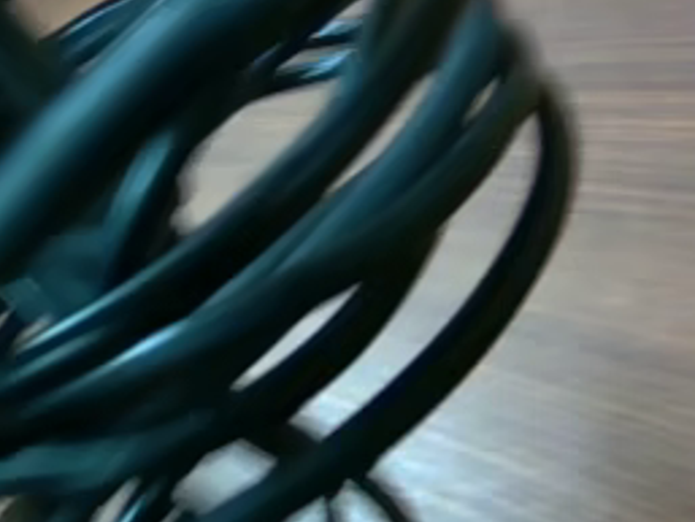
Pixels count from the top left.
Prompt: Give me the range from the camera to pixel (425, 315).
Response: Pixel (425, 315) is at a depth of 0.306m.

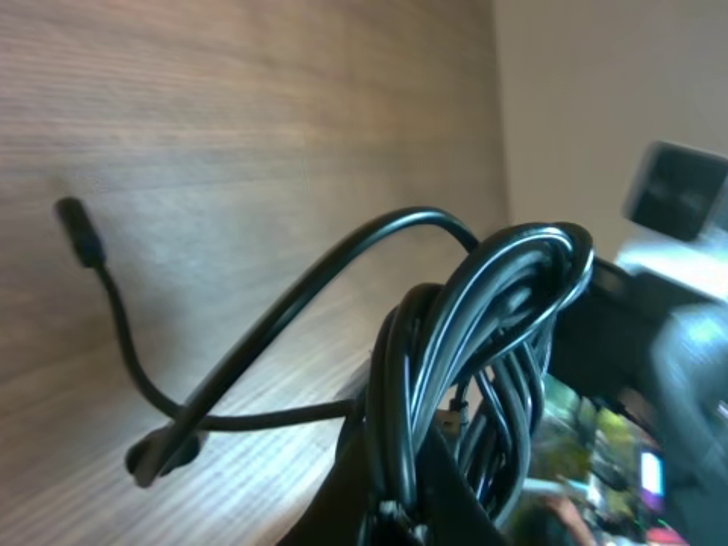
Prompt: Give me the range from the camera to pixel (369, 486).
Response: Pixel (369, 486) is at a depth of 0.068m.

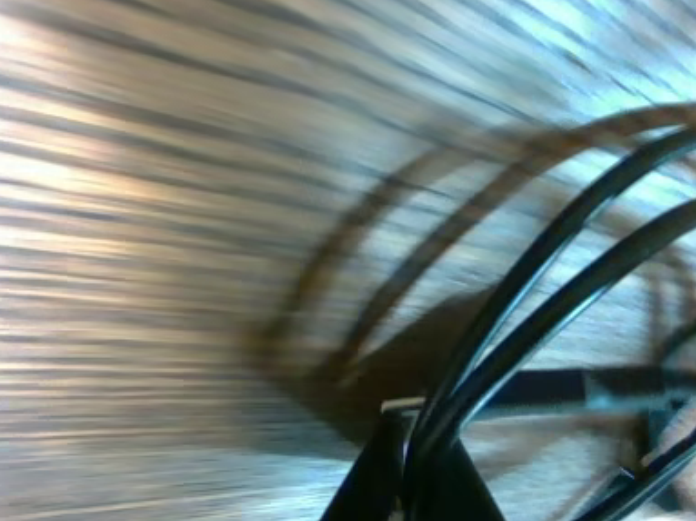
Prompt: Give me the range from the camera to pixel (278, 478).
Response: Pixel (278, 478) is at a depth of 0.094m.

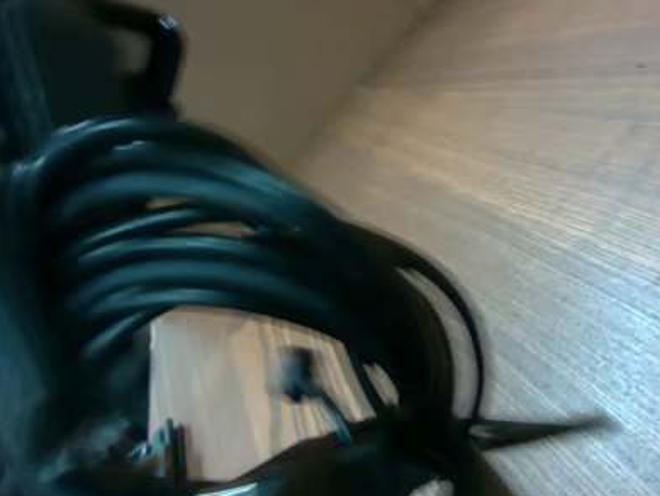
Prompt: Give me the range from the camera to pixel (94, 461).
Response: Pixel (94, 461) is at a depth of 0.087m.

